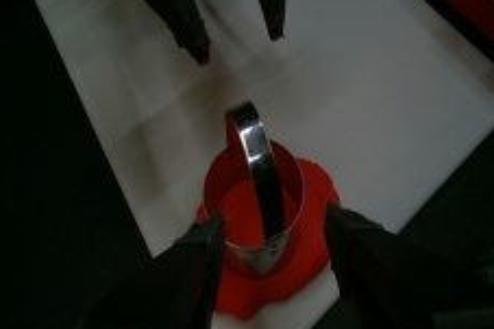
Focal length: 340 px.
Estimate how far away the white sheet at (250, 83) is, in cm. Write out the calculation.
True size ≈ 27.6 cm
Edge pixels: (105, 150), (426, 3)
Apparent size = √((426 - 105)² + (150 - 3)²) = 353 px
Distance from the camera = focal length × true size / apparent size = 340 × 27.6 / 353 = 26.6 cm
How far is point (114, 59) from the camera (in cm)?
29.3
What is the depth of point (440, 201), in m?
0.226
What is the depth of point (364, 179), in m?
0.234
